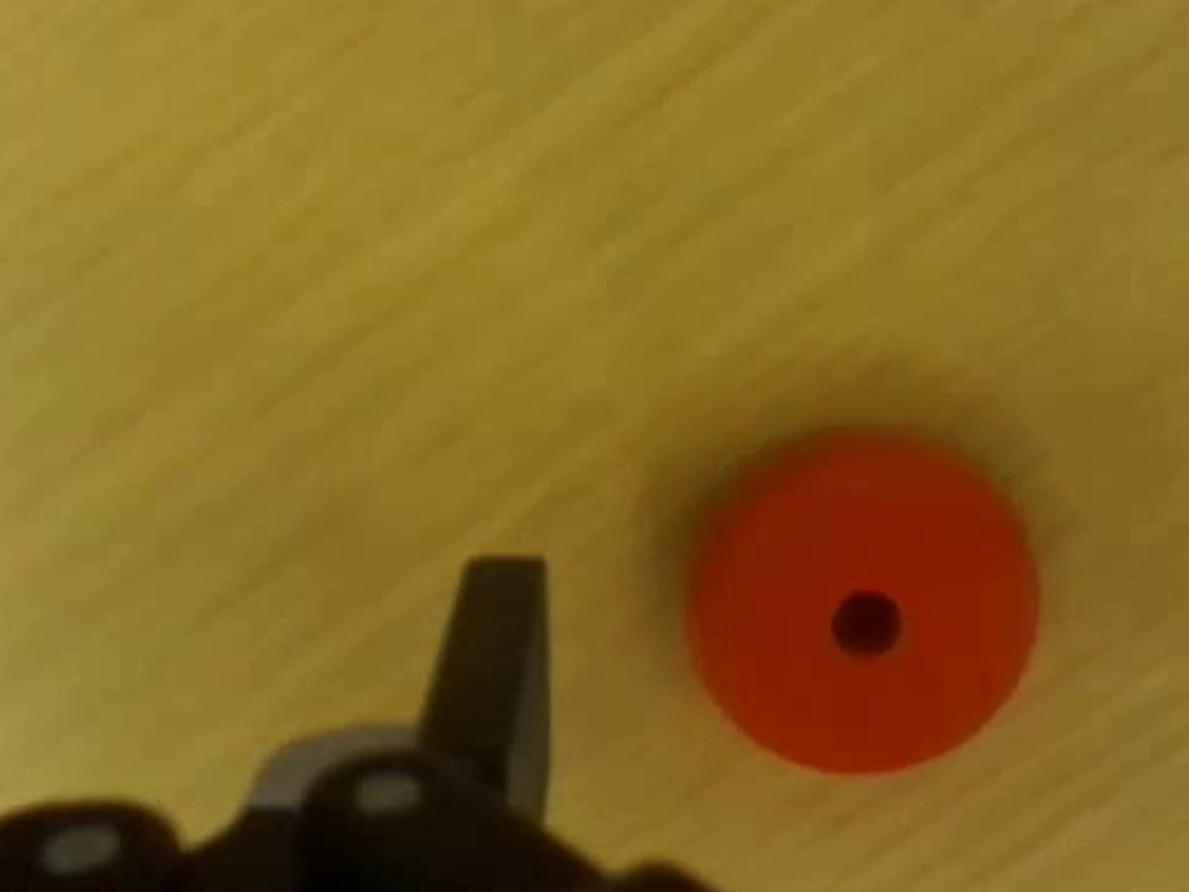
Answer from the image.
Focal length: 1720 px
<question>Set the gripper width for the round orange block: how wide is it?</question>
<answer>about 0.037 m</answer>
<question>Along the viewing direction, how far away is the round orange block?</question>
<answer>about 0.177 m</answer>
